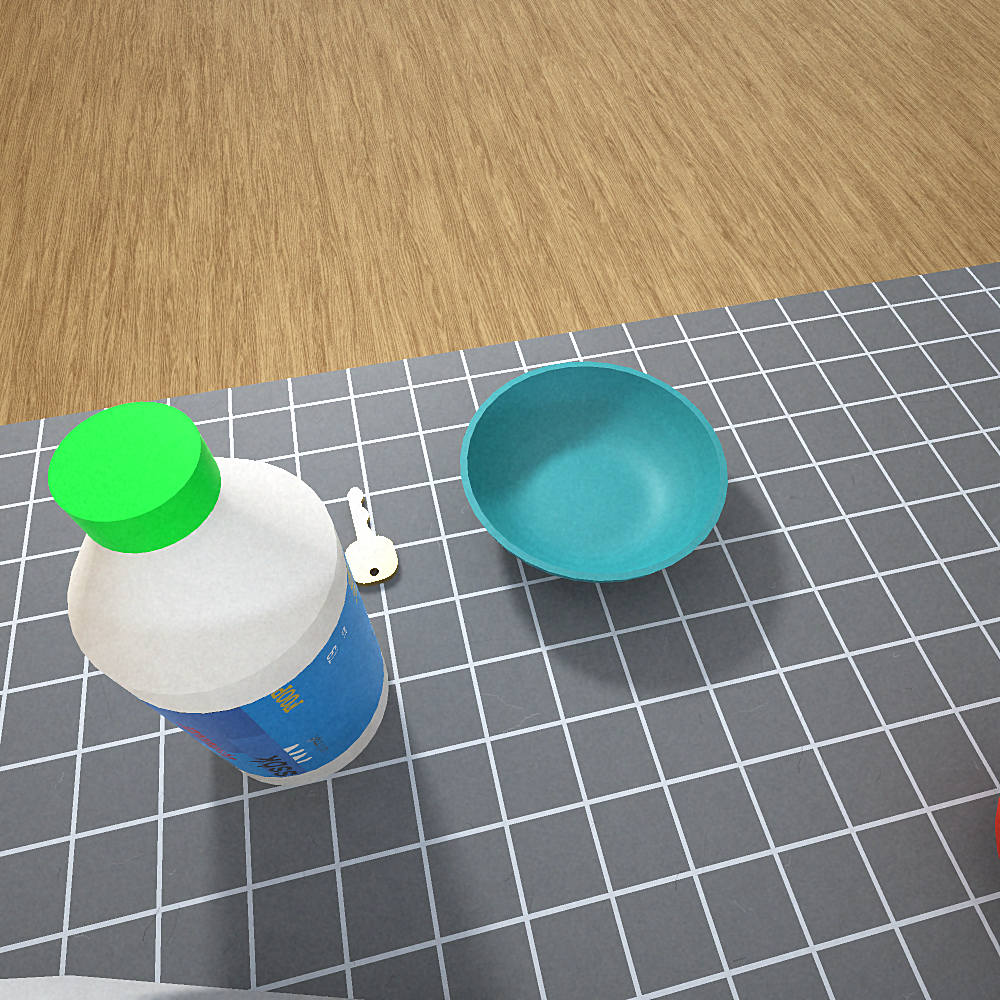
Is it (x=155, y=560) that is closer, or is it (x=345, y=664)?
(x=155, y=560)

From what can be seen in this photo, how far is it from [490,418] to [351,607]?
0.445 feet

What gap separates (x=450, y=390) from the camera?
36.1cm

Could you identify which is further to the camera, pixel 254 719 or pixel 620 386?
pixel 620 386

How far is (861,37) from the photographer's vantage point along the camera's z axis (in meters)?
2.258

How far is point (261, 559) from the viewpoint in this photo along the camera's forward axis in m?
0.168

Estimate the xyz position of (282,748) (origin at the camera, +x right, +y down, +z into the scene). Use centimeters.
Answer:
(-6.7, 7.6, 21.9)

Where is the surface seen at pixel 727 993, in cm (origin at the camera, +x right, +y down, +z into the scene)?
(7.2, 15.7, 22.8)

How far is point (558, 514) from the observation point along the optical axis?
1.043 ft

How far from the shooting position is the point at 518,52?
2194mm

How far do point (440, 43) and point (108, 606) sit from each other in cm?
251.4

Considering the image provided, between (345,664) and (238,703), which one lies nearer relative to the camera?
(238,703)

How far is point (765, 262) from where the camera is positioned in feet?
5.531

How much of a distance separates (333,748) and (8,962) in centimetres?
12.2

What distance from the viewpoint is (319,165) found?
187.7 cm

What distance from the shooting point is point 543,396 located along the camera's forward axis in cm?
33.2

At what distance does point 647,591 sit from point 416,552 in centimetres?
10.0
